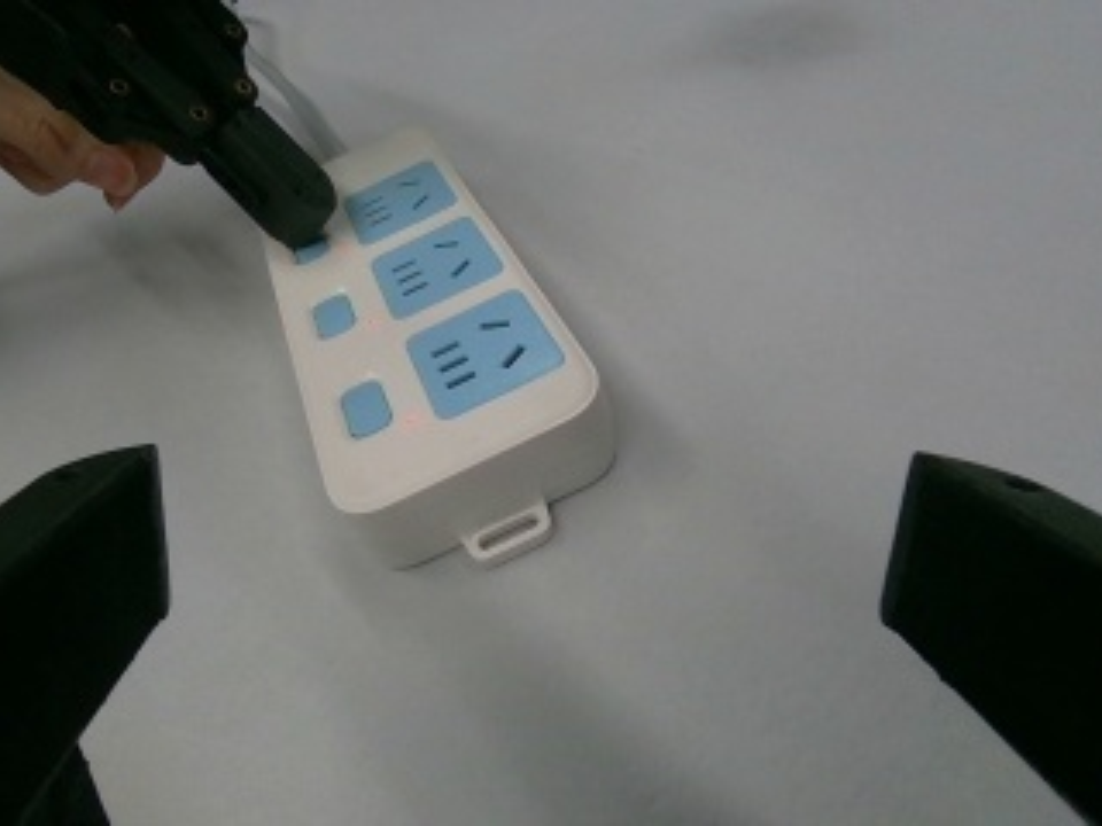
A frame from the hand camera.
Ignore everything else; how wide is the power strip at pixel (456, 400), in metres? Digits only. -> 0.070
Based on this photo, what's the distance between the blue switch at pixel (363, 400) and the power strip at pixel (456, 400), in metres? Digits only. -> 0.025
